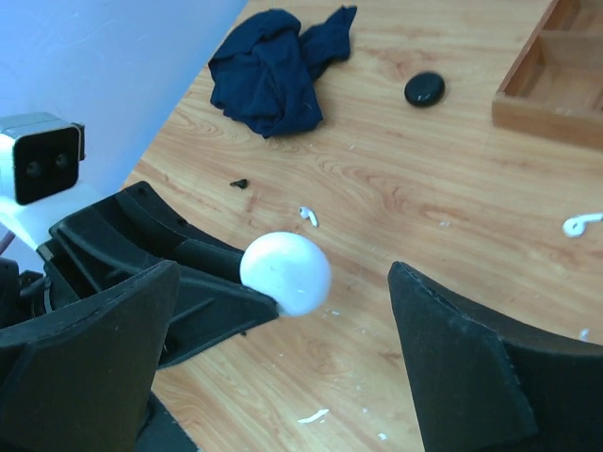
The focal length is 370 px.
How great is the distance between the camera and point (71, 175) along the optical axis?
0.217 m

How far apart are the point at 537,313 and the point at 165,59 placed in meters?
0.736

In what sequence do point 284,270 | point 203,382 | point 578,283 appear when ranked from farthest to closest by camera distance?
point 203,382 → point 578,283 → point 284,270

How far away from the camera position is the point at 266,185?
1.747 feet

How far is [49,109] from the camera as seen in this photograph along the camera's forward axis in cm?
60.3

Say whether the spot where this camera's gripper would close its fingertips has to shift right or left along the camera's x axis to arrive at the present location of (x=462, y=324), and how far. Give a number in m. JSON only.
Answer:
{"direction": "right", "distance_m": 0.045}

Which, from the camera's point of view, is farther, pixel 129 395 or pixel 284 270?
pixel 284 270

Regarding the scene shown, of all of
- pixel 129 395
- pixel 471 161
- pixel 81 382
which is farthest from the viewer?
pixel 471 161

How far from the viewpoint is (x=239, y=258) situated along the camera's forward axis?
217 mm

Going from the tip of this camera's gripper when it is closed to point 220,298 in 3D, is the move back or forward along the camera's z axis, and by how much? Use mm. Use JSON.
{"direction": "forward", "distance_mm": 45}

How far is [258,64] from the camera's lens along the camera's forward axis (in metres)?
0.571

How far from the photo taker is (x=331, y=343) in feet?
1.290

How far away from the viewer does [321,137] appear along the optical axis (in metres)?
0.521

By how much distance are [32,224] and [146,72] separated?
0.601 metres

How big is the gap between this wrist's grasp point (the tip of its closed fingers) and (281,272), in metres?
0.036

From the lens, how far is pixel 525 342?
0.071m

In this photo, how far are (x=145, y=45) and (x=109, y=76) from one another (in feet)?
0.299

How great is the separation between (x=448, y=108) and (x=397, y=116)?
6.2cm

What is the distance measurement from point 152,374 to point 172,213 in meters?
0.128

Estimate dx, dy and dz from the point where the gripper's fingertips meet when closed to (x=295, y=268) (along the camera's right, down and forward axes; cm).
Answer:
(0.5, 0.3, 3.5)

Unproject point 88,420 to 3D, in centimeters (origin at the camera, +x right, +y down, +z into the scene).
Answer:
(-5.1, 4.7, 8.7)

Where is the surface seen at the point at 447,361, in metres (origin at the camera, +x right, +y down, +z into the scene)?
(0.039, 0.036, 0.095)

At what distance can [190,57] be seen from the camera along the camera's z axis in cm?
75.0

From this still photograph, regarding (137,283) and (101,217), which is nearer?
(137,283)

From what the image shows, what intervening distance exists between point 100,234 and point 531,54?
439mm

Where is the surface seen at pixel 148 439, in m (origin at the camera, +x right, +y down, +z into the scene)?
(-0.185, 0.265, 0.446)

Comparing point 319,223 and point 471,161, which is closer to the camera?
point 471,161
